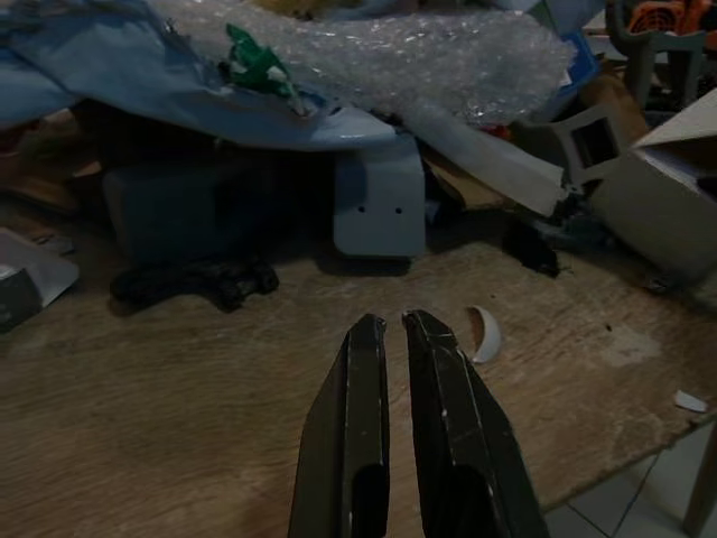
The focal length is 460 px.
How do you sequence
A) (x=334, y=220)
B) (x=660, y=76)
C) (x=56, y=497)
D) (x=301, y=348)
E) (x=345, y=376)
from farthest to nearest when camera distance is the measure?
(x=660, y=76)
(x=334, y=220)
(x=301, y=348)
(x=56, y=497)
(x=345, y=376)

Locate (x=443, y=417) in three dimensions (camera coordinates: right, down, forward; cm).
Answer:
(1.3, 2.4, 7.3)

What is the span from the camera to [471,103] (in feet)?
0.829

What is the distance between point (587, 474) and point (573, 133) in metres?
0.204

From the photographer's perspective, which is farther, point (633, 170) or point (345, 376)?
point (633, 170)

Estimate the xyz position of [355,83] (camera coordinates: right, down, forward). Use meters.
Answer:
(-0.004, -0.090, 0.222)

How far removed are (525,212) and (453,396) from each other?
0.228 meters

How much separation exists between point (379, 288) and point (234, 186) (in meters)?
0.091

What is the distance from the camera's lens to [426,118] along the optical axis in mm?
250

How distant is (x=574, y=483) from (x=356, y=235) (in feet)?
0.457

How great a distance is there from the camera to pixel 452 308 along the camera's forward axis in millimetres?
227

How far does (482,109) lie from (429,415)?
0.217 meters

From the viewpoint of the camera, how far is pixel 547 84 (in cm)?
25.9

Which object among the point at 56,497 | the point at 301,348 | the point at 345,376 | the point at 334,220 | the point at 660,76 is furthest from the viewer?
the point at 660,76

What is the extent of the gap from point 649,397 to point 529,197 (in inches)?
4.66

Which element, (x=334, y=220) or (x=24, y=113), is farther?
(x=334, y=220)

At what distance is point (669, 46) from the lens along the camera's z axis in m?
0.391

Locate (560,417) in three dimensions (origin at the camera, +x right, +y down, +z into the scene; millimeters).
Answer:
(78, 59, 179)

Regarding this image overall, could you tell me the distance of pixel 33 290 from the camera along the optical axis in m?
0.201

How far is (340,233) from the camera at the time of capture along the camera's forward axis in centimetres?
22.9

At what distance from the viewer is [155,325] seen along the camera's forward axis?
0.204 metres

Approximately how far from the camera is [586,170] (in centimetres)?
28.3

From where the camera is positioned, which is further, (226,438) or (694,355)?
(694,355)
